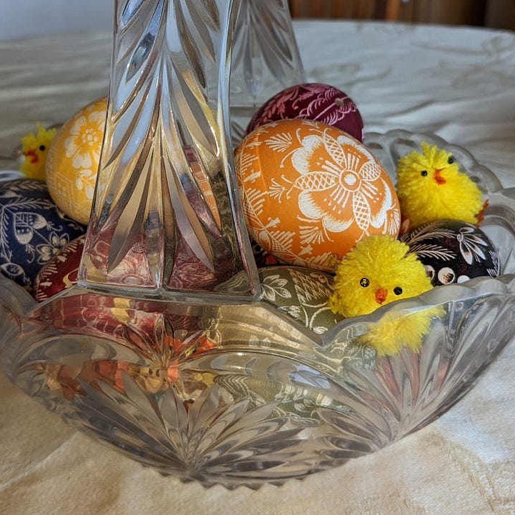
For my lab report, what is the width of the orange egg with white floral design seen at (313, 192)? About 6.2 cm.
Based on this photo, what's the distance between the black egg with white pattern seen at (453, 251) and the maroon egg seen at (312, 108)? About 11.7 cm.
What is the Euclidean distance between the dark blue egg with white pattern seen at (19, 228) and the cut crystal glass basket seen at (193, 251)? About 11.0 cm.
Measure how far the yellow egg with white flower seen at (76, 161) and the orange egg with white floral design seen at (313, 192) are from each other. About 11.3 cm.
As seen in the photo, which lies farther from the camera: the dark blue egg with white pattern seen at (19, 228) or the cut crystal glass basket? The dark blue egg with white pattern.
